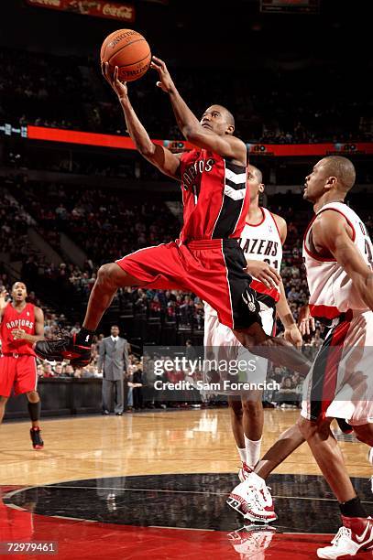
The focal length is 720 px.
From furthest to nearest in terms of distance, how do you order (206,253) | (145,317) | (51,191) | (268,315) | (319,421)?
(51,191), (145,317), (268,315), (206,253), (319,421)

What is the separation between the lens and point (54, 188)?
1062 inches

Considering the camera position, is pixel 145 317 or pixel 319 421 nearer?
pixel 319 421

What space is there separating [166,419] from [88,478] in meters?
7.44

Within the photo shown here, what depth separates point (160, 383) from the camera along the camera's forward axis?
52.2 feet

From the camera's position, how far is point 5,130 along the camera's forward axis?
23781mm

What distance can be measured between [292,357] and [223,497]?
4.72 feet

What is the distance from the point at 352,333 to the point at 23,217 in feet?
68.8

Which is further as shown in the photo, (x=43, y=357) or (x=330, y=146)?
(x=330, y=146)

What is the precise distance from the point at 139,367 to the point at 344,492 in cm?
1236

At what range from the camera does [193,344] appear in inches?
680

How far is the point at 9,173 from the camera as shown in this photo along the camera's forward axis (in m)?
26.0

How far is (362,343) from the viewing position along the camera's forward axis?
3.59m

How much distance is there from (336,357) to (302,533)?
42.4 inches

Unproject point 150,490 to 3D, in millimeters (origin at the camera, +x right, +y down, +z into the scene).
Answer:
(-261, 1541, 5262)

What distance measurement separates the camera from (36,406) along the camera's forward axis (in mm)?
8289

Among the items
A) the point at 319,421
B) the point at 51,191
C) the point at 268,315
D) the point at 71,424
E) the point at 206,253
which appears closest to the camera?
the point at 319,421

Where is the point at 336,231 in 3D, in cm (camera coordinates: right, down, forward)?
(72, -23, 345)

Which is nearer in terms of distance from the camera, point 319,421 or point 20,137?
point 319,421

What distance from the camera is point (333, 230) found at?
3.46m

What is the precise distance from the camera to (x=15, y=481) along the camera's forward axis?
18.8 feet

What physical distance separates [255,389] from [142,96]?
997 inches

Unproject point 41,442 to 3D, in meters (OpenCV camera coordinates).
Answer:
(-1.64, 1.85, 8.19)
